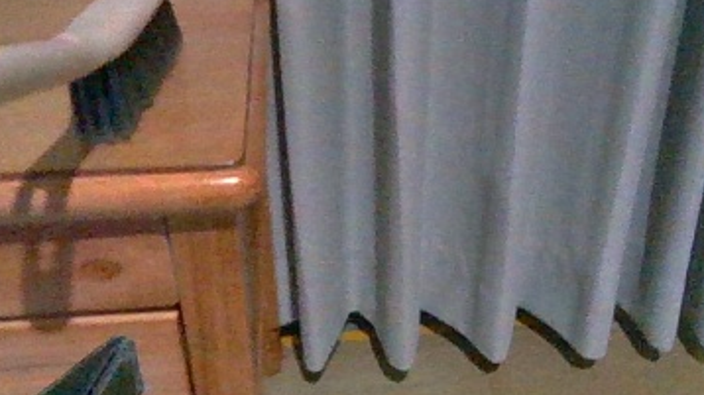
the nightstand leg at column 215, row 260 horizontal side vs hand	left
left or right from the fingertips to the brush	left
the nightstand leg at column 215, row 260 depth value (inches)	17
sensor-to-brush distance (inches)	16
